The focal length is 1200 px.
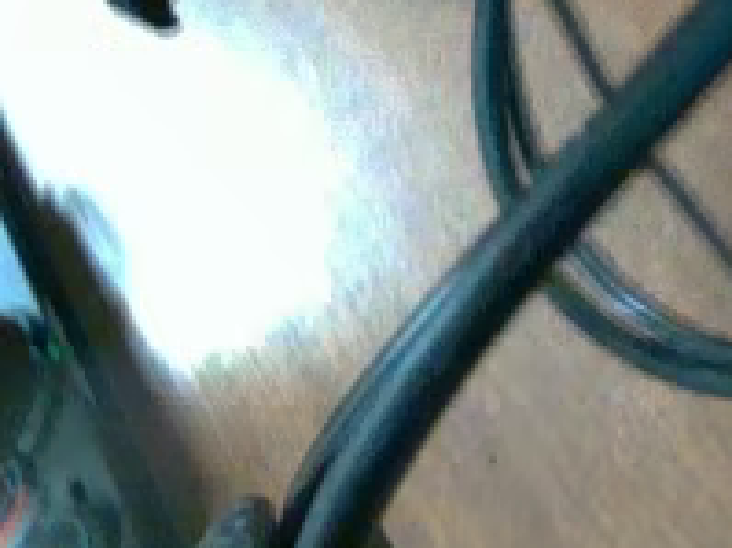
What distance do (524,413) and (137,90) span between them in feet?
0.720

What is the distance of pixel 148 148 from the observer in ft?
1.573

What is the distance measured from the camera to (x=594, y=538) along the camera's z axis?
1.165 ft

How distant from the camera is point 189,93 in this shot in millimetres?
476

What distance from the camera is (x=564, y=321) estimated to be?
37.6 centimetres

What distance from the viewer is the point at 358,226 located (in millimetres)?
420

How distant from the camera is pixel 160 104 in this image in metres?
0.482

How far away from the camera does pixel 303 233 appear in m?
0.431

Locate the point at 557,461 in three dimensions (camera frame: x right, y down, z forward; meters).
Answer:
(0.056, 0.054, 0.366)

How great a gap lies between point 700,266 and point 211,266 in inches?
7.10

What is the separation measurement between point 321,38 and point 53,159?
136 millimetres

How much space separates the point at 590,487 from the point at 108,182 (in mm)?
234

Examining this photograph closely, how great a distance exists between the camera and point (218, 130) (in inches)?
18.21

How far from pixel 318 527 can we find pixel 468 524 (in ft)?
0.977

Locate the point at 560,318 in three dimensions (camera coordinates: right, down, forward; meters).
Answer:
(0.060, 0.013, 0.376)

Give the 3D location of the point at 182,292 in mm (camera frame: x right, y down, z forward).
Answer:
(-70, 6, 452)

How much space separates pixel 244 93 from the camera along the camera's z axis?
1.512ft

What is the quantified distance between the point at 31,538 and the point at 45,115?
0.191m
